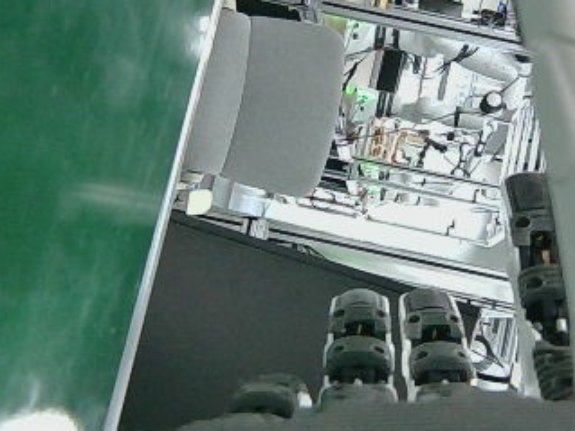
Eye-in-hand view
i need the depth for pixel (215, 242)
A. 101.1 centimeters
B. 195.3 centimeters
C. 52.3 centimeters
C. 52.3 centimeters
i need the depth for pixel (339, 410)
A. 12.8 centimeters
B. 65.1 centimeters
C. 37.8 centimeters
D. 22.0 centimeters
D. 22.0 centimeters
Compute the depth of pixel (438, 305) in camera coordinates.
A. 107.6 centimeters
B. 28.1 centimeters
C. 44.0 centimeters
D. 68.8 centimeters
B. 28.1 centimeters
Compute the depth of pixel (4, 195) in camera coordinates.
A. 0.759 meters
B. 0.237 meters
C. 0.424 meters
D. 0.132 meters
B. 0.237 meters
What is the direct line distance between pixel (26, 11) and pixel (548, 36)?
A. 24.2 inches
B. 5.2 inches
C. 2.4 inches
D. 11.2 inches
B. 5.2 inches
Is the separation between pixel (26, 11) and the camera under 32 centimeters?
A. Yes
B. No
A. Yes
